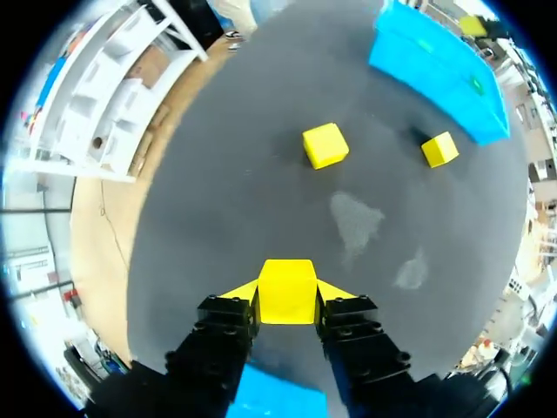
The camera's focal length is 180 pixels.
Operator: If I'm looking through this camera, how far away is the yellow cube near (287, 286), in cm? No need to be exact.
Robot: 10 cm
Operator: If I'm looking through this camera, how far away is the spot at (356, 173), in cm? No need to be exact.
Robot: 18 cm
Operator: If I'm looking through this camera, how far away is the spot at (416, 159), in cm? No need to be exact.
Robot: 17 cm
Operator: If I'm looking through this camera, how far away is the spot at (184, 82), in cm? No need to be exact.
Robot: 98 cm
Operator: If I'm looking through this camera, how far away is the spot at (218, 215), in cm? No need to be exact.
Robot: 19 cm
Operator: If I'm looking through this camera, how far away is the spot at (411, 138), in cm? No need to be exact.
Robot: 17 cm
